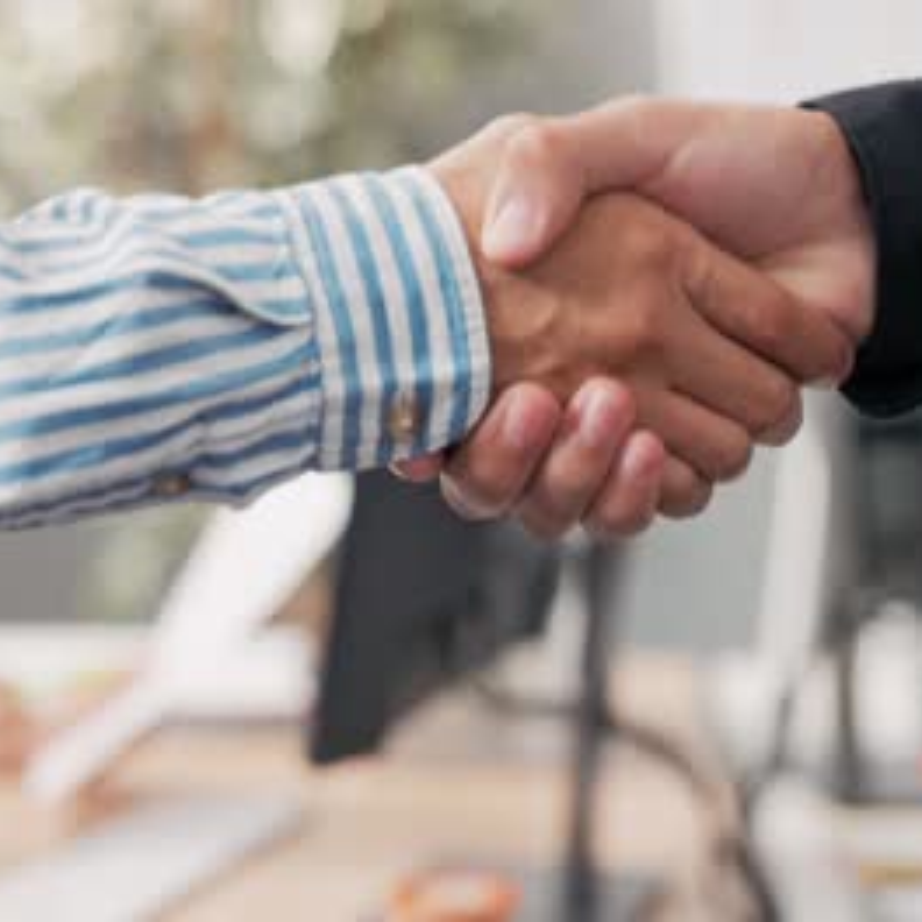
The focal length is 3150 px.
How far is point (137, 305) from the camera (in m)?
0.972
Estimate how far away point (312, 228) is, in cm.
99.7
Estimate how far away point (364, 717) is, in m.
1.261
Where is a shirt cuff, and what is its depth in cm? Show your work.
Position in the image: (389, 316)
Edge pixels: (368, 176), (410, 455)
Size in the image = sqrt((410 - 368)**2 + (455 - 176)**2) = 282 px
Actual size ~ 9.0 cm
Distance = focal length * actual size / size in the image = 3150 * 9.0 / 282 = 100.5 cm
